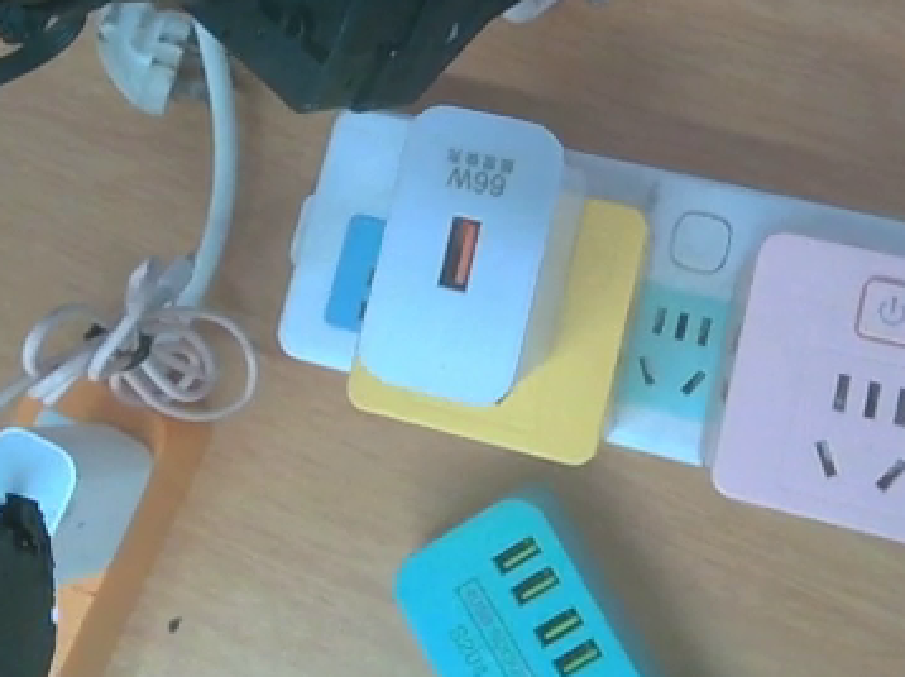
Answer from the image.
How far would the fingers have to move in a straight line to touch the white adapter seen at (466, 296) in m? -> 0.08 m
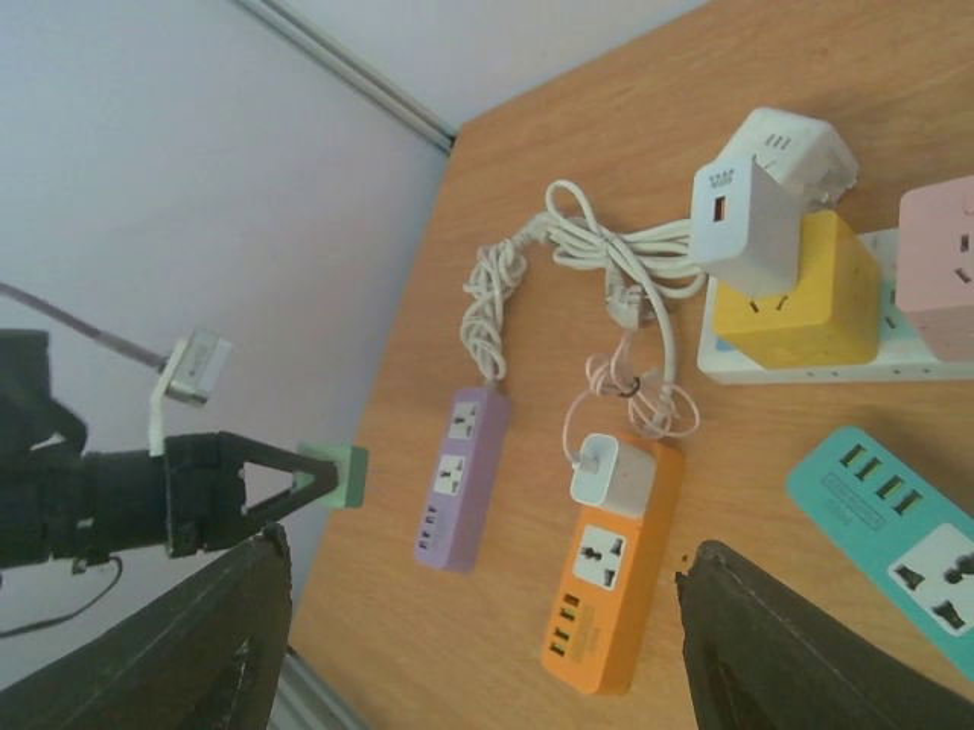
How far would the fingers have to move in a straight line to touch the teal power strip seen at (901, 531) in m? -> 0.26 m
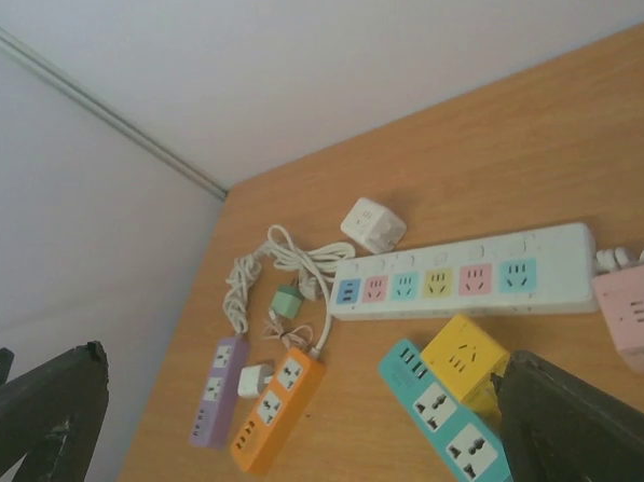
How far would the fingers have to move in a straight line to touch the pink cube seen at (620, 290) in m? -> 0.32 m
